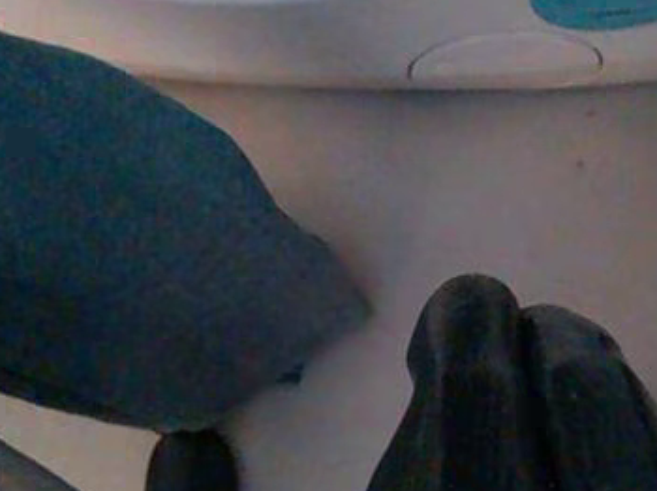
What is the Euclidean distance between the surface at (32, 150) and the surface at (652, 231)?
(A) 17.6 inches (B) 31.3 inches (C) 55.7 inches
A

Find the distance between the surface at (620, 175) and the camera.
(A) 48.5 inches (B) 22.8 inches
B

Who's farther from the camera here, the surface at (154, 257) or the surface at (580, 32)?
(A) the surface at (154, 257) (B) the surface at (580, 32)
B

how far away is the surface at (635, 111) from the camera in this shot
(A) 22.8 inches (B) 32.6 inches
A

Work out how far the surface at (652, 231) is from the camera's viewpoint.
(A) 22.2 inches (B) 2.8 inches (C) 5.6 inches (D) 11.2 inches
A

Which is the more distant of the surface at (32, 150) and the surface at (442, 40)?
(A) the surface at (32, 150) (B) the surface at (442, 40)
B

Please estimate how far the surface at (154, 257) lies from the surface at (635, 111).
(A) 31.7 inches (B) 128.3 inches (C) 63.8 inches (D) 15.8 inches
D

